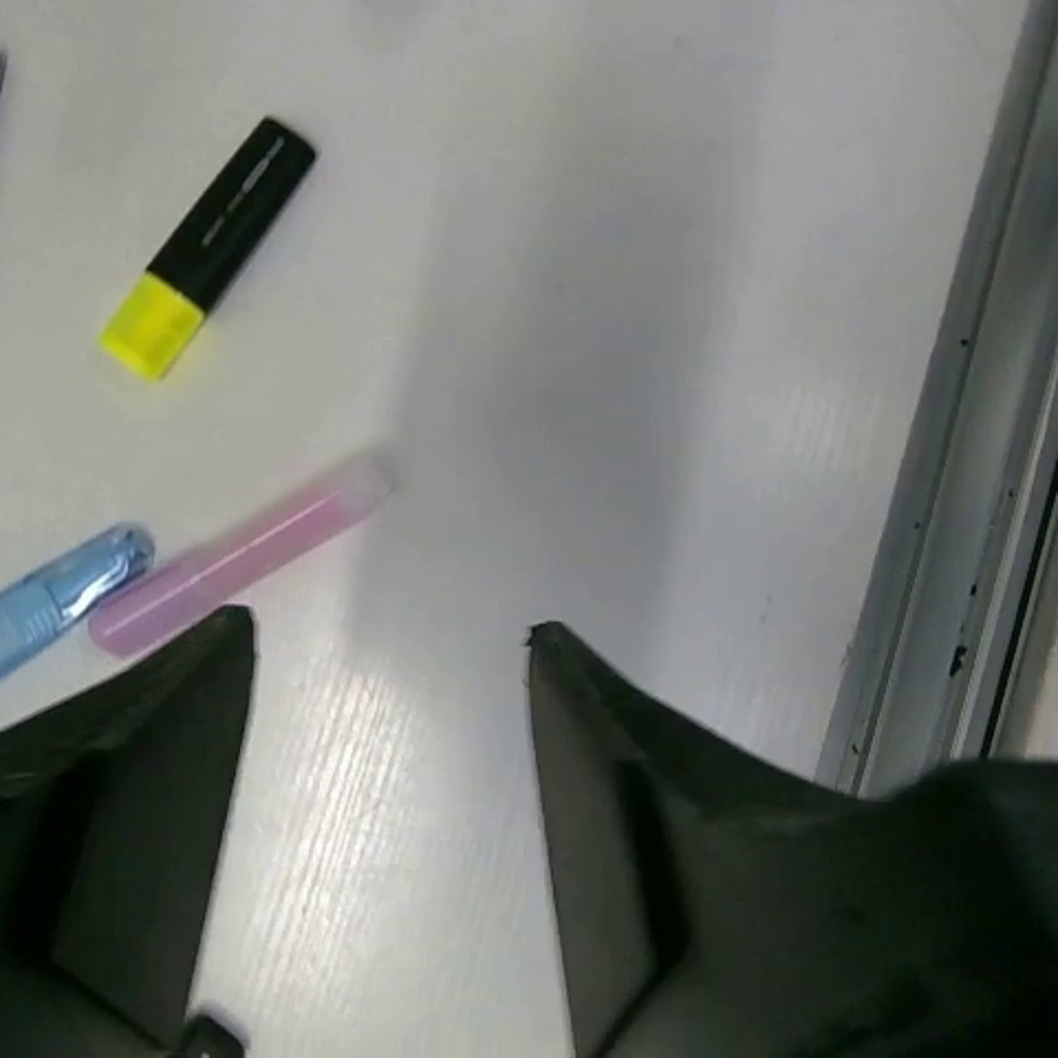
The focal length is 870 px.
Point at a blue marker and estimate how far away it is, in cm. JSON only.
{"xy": [16, 622], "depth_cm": 31.0}
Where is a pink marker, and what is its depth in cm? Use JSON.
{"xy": [168, 600], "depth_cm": 30.5}
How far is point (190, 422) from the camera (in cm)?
32.1
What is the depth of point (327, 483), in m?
0.316
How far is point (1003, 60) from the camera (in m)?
0.313
